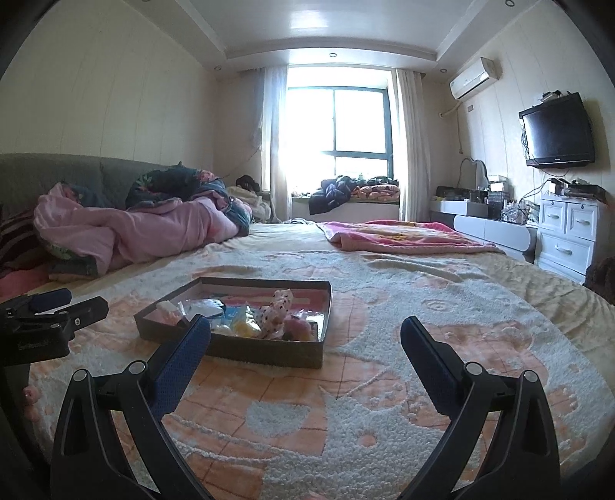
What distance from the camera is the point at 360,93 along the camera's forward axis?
307.1cm

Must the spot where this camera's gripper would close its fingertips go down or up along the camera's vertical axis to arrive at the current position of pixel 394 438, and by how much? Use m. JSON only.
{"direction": "down", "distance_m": 0.120}

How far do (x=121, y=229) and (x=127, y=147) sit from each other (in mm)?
1318

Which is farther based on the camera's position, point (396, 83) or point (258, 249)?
point (396, 83)

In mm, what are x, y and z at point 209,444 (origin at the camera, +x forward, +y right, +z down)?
(136, -80, 160)

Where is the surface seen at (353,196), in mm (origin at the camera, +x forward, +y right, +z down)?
(2896, 619, -716)

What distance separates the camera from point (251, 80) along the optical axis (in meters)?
2.600

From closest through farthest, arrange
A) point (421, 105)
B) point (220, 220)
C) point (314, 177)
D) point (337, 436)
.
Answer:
1. point (337, 436)
2. point (220, 220)
3. point (421, 105)
4. point (314, 177)

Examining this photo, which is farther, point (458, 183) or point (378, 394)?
point (458, 183)

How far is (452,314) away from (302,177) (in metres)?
3.124

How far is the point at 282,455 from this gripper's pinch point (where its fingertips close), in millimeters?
123

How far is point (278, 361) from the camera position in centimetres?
26.5

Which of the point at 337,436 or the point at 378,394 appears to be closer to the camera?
the point at 337,436

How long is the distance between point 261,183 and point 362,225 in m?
1.749

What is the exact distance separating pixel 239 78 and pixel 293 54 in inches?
35.75

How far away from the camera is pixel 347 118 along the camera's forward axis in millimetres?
3183

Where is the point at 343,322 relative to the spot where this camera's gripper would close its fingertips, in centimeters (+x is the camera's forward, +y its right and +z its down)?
(25.0, 6.4, 8.0)

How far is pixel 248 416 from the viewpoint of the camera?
0.177 m

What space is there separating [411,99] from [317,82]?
144.8 cm

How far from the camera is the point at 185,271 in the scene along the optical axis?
2.140 feet

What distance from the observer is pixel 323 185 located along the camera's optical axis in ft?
9.876

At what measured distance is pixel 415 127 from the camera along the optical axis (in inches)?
96.71

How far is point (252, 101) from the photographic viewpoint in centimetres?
267.8

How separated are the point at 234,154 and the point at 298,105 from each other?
51.75 inches

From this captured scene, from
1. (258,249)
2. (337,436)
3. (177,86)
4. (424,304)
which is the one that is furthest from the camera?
(177,86)

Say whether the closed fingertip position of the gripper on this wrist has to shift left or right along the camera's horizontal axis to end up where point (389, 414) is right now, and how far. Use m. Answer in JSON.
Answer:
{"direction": "right", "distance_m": 0.078}

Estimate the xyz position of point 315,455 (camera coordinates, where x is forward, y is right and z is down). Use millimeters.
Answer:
(132, 8, 157)
